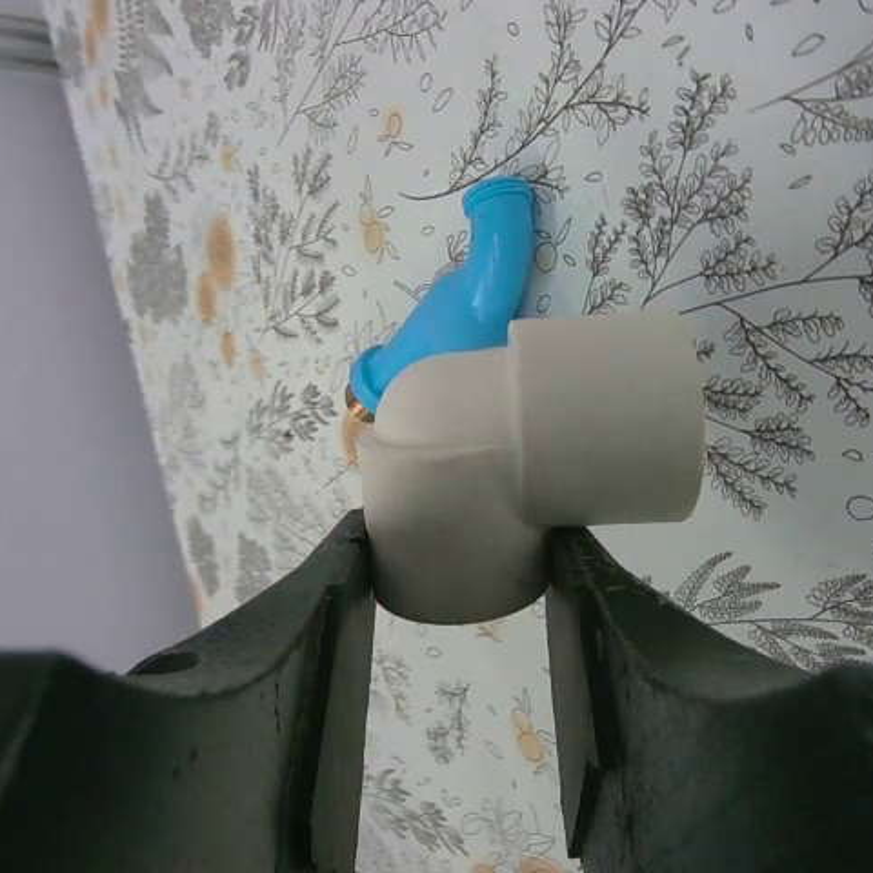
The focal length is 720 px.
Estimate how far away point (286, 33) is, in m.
0.303
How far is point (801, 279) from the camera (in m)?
0.156
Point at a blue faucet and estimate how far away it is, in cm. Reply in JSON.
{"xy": [470, 304], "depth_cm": 20.9}
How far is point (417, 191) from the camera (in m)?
0.254
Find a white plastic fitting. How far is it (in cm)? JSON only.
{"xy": [570, 426], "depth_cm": 12.0}
